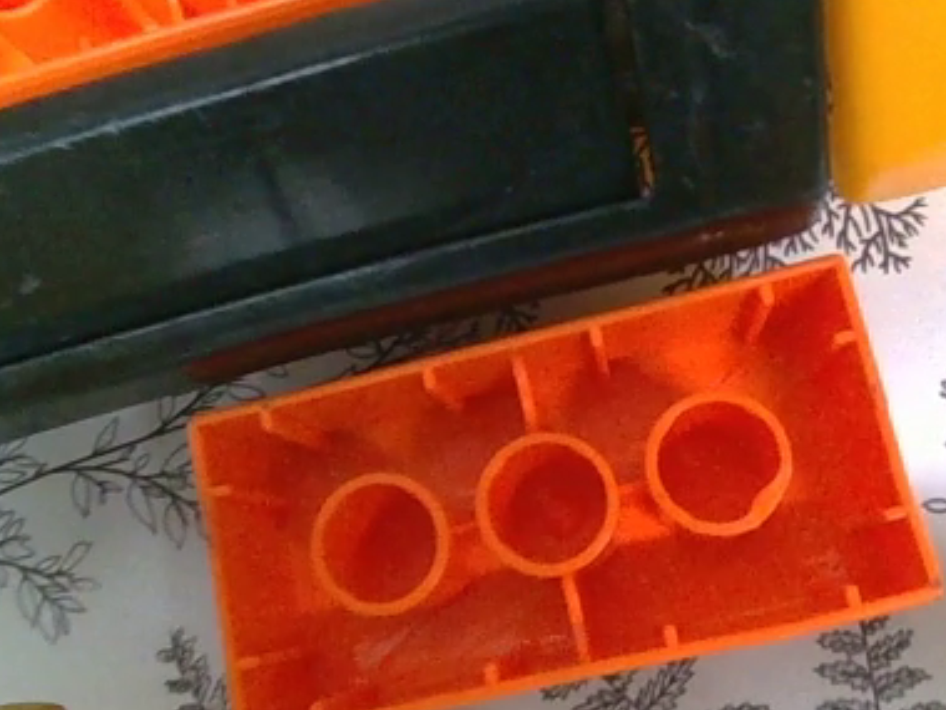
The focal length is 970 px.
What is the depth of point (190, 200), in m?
0.077
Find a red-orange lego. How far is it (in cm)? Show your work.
Pixel: (665, 479)
Opposite edges: (220, 596), (889, 427)
Size in the image = sqrt((889 - 220)^2 + (596 - 427)^2) = 690 px
Real size: about 6.2 cm
Depth = focal length * real size / size in the image = 970 * 6.2 / 690 = 8.7 cm
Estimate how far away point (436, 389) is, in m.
0.091
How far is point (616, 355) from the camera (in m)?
0.094
